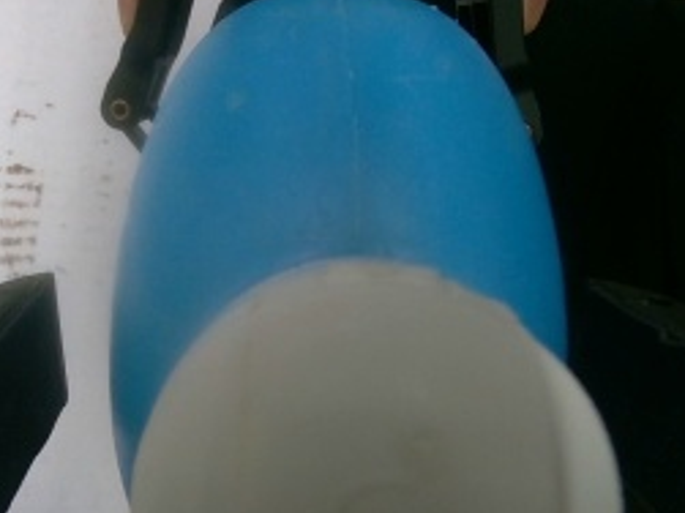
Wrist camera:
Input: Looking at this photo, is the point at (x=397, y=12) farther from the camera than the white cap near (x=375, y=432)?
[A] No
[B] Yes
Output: [B]
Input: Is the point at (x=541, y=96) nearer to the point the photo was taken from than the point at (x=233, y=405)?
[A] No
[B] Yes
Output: [A]
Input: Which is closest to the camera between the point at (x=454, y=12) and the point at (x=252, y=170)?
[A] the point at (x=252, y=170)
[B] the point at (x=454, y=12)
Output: [A]
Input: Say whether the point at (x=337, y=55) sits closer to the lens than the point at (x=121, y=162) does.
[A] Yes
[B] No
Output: [A]
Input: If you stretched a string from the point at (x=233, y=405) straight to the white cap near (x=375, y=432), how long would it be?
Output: 0.013 m
